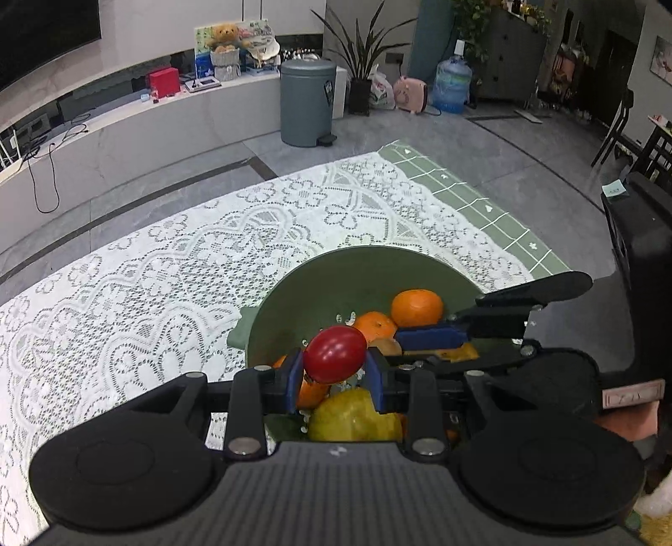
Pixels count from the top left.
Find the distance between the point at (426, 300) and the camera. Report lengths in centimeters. Its depth is about 25.1 cm.
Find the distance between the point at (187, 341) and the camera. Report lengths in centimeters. Its depth is about 28.2 cm.
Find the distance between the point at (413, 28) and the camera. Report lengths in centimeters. Its depth is about 163.0 cm.
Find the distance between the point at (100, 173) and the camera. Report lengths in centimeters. Its depth is about 102.1 cm.
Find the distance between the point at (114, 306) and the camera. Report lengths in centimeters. Its depth is about 29.5 cm.
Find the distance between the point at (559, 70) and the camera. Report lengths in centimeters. Its depth is about 285.2 cm.
